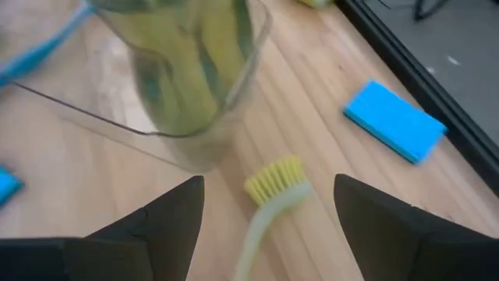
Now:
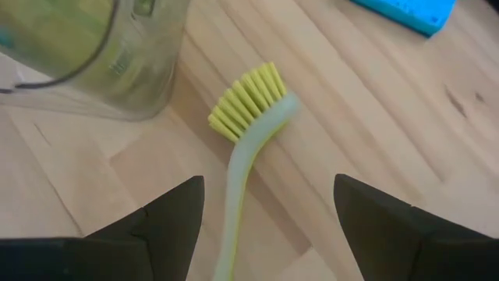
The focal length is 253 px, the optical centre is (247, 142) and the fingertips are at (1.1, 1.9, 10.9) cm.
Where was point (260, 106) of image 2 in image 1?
[285, 184]
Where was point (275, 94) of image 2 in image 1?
[297, 178]
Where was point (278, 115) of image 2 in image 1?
[296, 193]
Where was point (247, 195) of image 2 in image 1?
[259, 251]
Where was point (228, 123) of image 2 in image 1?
[259, 190]
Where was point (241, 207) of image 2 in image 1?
[253, 259]
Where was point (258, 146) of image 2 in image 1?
[276, 211]
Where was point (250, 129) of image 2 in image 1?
[274, 198]
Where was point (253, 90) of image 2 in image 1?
[282, 171]
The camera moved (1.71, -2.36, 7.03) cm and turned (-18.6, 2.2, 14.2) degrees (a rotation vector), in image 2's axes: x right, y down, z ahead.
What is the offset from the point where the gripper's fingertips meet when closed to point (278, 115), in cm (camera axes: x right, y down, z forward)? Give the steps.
Same point in image 1: (296, 193)
Lens distortion: small
Corrected for the turn = (296, 193) rotated by (18.6, -2.2, -14.2) degrees = (287, 99)
Shift in y = 99 - 115 = -16 px
Pixels from centre = 99 - 142 = -43 px
Depth = (focal length * move down - pixels from centre * move ahead) / shift = (253 * (-2.36) - (-43) * 7.03) / (-16) = (-597.08 - (-302.29)) / (-16) = -294.79 / (-16) = 18.4 cm
Right of the camera = (x - centre x) * depth / focal length = (278 - 247) * 18.4 / 253 = 2.3 cm
Down from the camera = (y - centre y) * depth / focal length = (115 - 142) * 18.4 / 253 = -2.0 cm
Offset = (right, down, depth) - fingertips = (2.3, -2.0, 18.4) - (1.1, 1.9, 10.9) = (1.2, -3.9, 7.5) cm
Between the fingers? no
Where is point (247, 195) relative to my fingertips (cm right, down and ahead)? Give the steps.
Same point in image 1: (259, 251)
Lens distortion: small
Corrected for the turn = (259, 251) rotated by (18.6, -2.2, -14.2) degrees = (263, 159)
Shift in y = 159 - 195 = -36 px
Pixels from centre = 159 - 142 = 17 px
Depth = (focal length * move down - pixels from centre * move ahead) / shift = (253 * (-2.36) - 17 * 7.03) / (-36) = (-597.08 - 119.51) / (-36) = -716.59 / (-36) = 19.9 cm
Right of the camera = (x - centre x) * depth / focal length = (247 - 247) * 19.9 / 253 = 0.0 cm
Down from the camera = (y - centre y) * depth / focal length = (195 - 142) * 19.9 / 253 = 4.2 cm
Offset = (right, down, depth) - fingertips = (0.0, 4.2, 19.9) - (1.1, 1.9, 10.9) = (-1.1, 2.3, 9.0) cm
Between the fingers? no
